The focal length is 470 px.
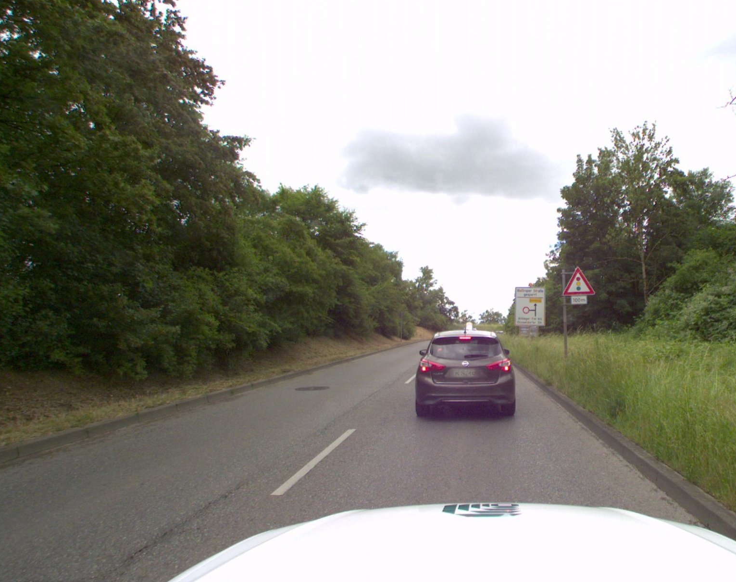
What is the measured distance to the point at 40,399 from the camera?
371 inches

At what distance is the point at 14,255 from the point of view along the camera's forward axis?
26.2ft

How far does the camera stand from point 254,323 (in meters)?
15.3

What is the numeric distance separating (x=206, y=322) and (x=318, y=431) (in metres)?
6.25

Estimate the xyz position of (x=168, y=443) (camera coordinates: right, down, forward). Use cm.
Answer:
(-259, 207, 697)

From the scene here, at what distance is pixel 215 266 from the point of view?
650 inches

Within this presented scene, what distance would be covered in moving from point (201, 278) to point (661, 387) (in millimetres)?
13232

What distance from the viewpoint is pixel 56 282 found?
1099 centimetres

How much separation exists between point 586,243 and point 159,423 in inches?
1106

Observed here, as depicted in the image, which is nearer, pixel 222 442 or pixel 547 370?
pixel 222 442

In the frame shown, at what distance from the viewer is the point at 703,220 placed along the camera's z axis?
108 ft

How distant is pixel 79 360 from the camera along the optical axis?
1055 cm

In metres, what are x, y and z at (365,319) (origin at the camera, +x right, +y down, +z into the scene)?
(0.10, 2.05, 33.67)

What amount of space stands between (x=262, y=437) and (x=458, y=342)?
3.43 m

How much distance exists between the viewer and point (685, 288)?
2125 centimetres

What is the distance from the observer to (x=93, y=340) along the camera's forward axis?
11393 millimetres

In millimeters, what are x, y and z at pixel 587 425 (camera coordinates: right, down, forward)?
(3362, 2034, 6503)

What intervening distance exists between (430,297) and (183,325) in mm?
67932

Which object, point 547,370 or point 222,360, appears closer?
point 547,370

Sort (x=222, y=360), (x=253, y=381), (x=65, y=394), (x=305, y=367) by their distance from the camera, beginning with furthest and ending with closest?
(x=305, y=367) > (x=222, y=360) > (x=253, y=381) > (x=65, y=394)

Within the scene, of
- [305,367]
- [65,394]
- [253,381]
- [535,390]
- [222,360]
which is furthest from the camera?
[305,367]

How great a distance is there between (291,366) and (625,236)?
26.1 meters

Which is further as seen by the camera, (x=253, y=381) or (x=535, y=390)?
(x=253, y=381)
